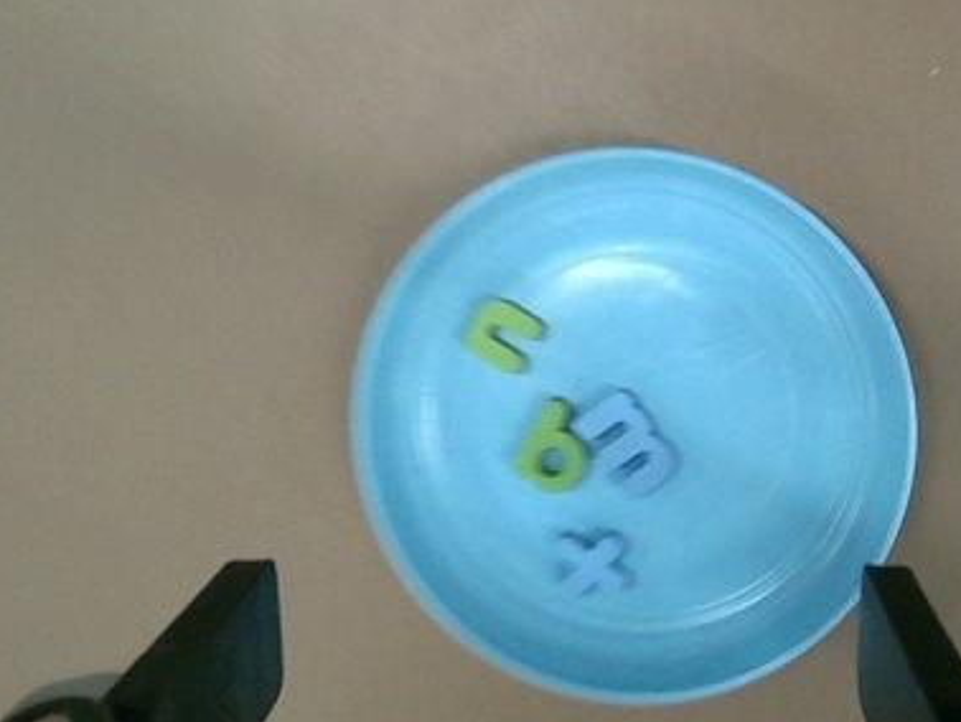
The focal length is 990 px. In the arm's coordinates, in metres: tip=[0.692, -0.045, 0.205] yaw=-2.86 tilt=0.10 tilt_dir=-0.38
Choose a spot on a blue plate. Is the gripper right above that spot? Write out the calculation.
Blue plate: at (636, 408)
Spot straight below the gripper: (647, 397)
Error right in the image: about -0.003 m
Error up in the image: about -0.003 m
Image right, in the arm's axes = (cos(yaw), sin(yaw)) = (cos(-2.86), sin(-2.86)) = (-0.961, -0.278)
Image up, in the arm's axes = (-sin(yaw), cos(yaw)) = (0.278, -0.961)
Move = error right * image right + error up * image up = -0.003 * (-0.961, -0.278) + (-0.003) * (0.278, -0.961) = (0.002, 0.004) m
Goal = tip + move = (0.692, -0.045) + (0.002, 0.004) = (0.694, -0.041) m
Distance to move = sqrt(0.002^2 + 0.004^2) = 0.004 m
Lined up (within 0.02 m)? 0.004 < 0.02, so yes
